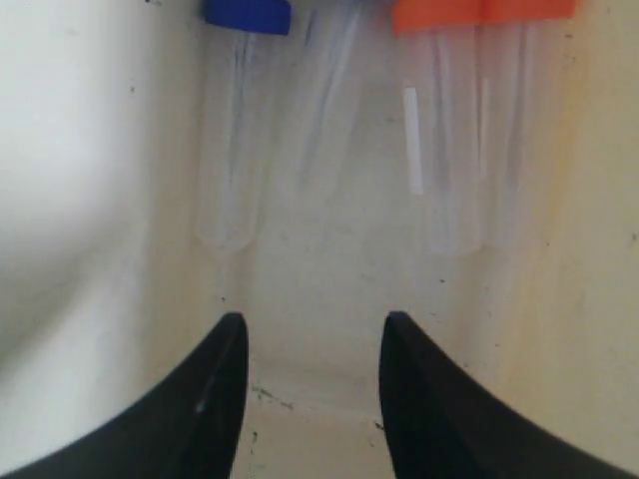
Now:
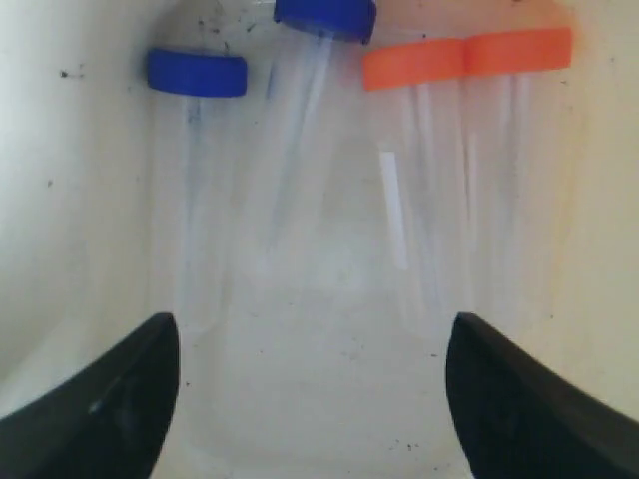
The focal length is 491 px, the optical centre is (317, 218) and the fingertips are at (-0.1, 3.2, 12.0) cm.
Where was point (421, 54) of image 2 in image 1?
[443, 2]
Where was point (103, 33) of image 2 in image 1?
out of view
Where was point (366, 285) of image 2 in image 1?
[386, 214]
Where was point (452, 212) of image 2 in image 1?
[465, 150]
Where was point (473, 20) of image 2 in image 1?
out of view
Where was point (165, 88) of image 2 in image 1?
[220, 23]
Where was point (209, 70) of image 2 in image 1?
[259, 8]
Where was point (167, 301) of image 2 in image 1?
[210, 221]
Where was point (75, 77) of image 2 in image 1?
[155, 4]
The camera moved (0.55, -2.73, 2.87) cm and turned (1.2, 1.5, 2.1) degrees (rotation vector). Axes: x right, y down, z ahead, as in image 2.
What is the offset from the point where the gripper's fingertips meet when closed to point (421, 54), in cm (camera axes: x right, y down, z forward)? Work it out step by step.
Match in image 1: (443, 2)
Lens distortion: small
With the camera's turn undone = (443, 2) rotated by (-1.2, -1.5, -2.1) degrees = (421, 11)
Parallax in y = 11 - 54 = -43 px
Pixels from centre = 11 - 218 = -207 px
Depth = (focal length · move down - pixels from centre · move ahead) / parallax = (491 · (-2.73) - (-207) · 2.87) / (-43) = (-1340.43 - (-594.09)) / (-43) = -746.34 / (-43) = 17.4 cm
Right of the camera = (x - centre x) · depth / focal length = (421 - 317) · 17.4 / 491 = 3.7 cm
Down from the camera = (y - centre y) · depth / focal length = (54 - 218) · 17.4 / 491 = -5.8 cm
Offset = (right, down, depth) - fingertips = (3.7, -5.8, 17.4) - (-0.1, 3.2, 12.0) = (3.8, -9.0, 5.4) cm
If I closed now, would that point be between the fingertips? no
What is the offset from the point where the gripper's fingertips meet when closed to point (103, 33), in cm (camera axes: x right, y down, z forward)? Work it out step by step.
Match in image 1: out of view, so can't triangulate
Depth by eye ≈ 14.4 cm
Right of the camera = (x - centre x) · depth / focal length = (103 - 317) · 14.4 / 491 = -6.3 cm
Down from the camera = (y - centre y) · depth / focal length = (33 - 218) · 14.4 / 491 = -5.4 cm
Offset = (right, down, depth) - fingertips = (-6.3, -5.4, 14.4) - (-0.1, 3.2, 12.0) = (-6.2, -8.6, 2.4) cm
If I closed now, would that point be between the fingertips? no
